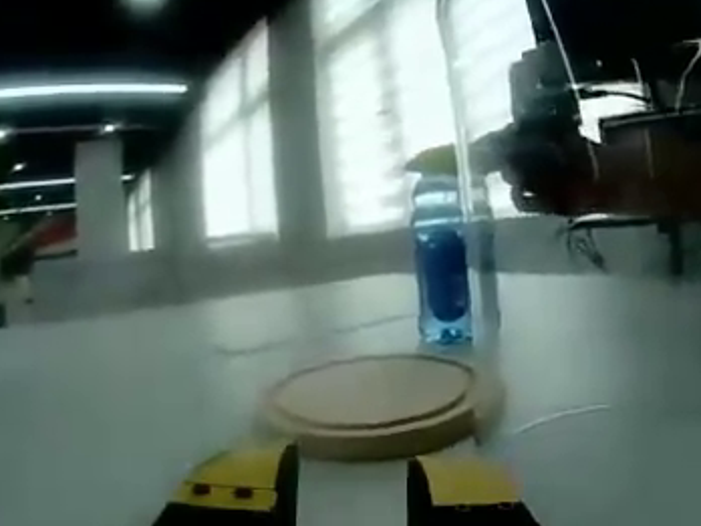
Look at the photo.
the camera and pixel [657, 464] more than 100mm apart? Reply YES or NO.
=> YES
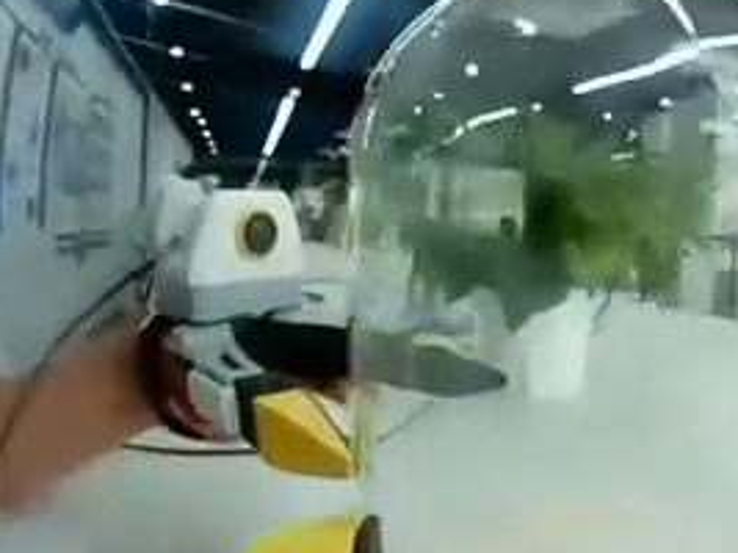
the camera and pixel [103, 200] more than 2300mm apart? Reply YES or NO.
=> YES
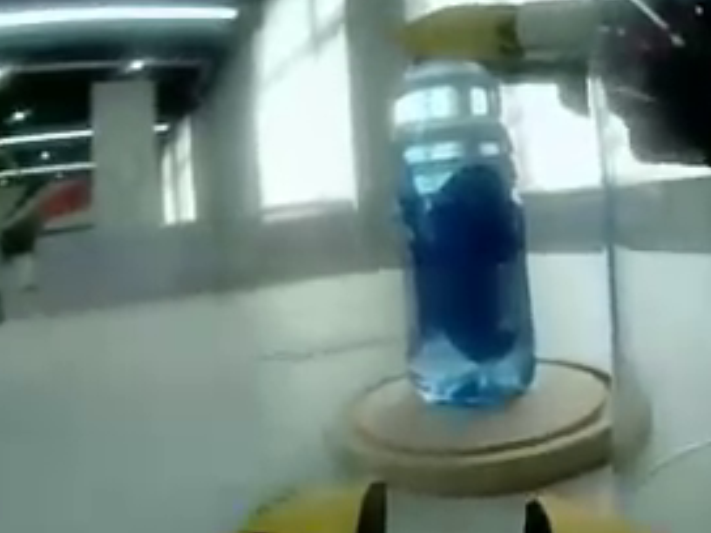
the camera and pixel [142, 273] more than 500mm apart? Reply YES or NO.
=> YES
